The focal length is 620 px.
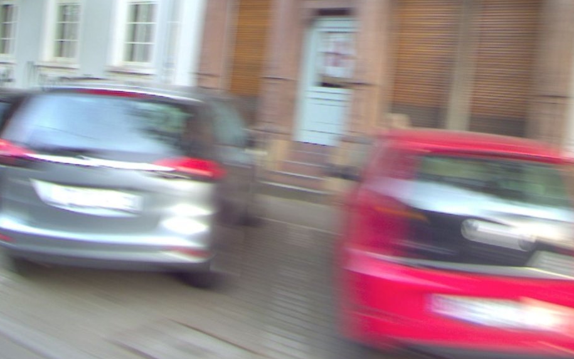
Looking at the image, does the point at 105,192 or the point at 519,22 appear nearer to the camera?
the point at 105,192

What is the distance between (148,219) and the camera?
4.58m

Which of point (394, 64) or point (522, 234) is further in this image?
point (394, 64)

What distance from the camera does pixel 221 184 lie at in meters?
4.97

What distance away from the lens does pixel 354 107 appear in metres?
10.2

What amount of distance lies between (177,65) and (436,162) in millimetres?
9963

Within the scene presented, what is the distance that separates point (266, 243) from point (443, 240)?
3971 mm

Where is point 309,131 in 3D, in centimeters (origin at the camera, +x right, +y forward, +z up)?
(43, 1145, 86)

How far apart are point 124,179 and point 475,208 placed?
2.48 metres

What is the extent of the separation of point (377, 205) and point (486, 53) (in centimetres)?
647

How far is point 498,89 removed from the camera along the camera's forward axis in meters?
9.20

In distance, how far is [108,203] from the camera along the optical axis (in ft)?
14.8

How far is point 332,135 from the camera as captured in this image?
11149 millimetres

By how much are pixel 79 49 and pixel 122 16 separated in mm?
1588

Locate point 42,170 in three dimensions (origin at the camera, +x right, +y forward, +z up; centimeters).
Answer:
(-176, 458, 7)

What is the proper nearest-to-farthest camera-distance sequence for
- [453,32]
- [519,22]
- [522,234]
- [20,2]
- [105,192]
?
[522,234]
[105,192]
[519,22]
[453,32]
[20,2]

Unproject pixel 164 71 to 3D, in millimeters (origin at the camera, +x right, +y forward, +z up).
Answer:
(-2569, 13139, 2188)

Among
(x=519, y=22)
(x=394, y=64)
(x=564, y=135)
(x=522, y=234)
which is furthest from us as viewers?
(x=394, y=64)

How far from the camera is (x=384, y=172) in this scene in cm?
376

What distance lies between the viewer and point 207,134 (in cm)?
483

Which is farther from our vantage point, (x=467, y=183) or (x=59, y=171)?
(x=59, y=171)

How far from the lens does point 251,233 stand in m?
7.71

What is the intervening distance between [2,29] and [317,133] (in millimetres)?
10763
